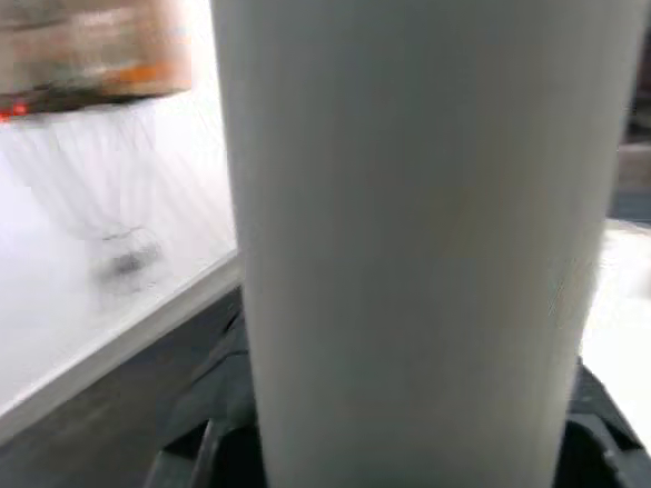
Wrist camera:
Question: depth of the point at (x=411, y=116)
Say it as you would aloud.
Answer: four centimetres

Question: nearer the camera? the point at (x=513, y=3) or the point at (x=233, y=415)
Answer: the point at (x=513, y=3)

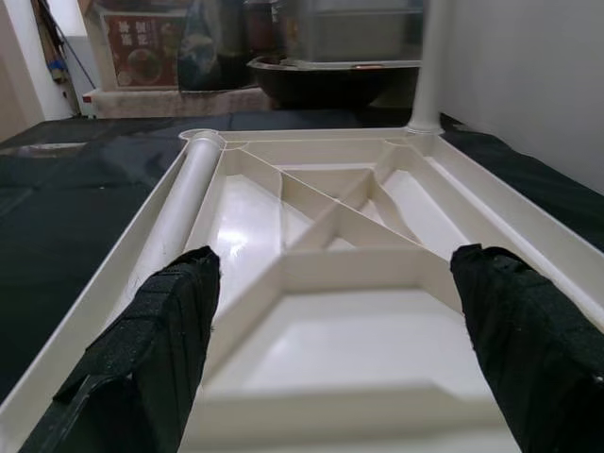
Question: depth of the point at (x=427, y=103)
Say it as you would aloud.
Answer: forty-nine centimetres

Question: nearer the camera? the point at (x=465, y=171) or the point at (x=382, y=197)
Answer: the point at (x=382, y=197)

